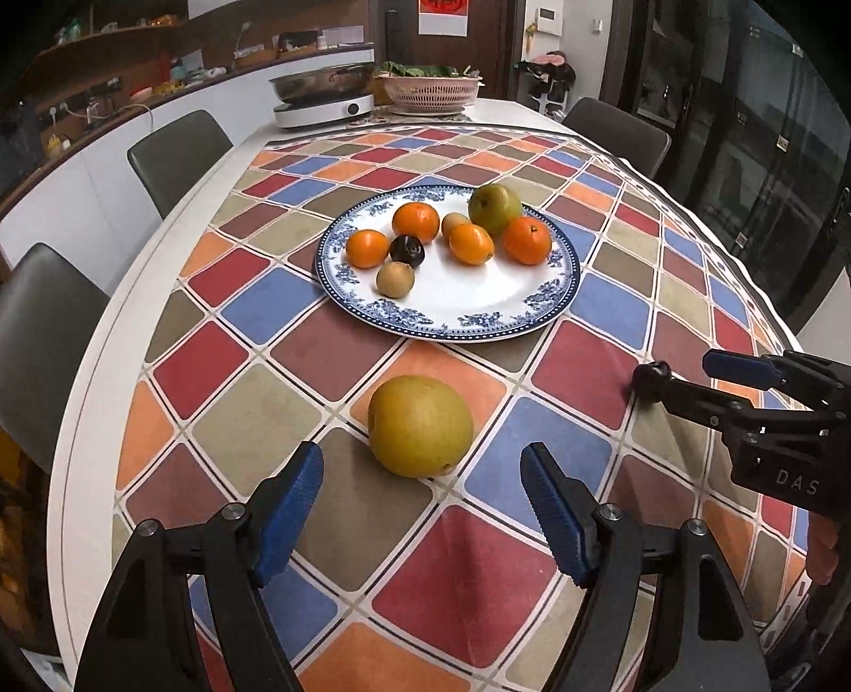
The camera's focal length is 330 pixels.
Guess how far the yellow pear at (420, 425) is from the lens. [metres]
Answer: about 0.130 m
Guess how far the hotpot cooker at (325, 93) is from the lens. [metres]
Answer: about 0.514 m
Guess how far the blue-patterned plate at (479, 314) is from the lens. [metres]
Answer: about 0.211 m
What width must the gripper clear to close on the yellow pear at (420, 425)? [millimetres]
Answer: about 47 mm
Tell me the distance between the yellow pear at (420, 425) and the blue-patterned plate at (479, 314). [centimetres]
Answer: about 10.6 cm
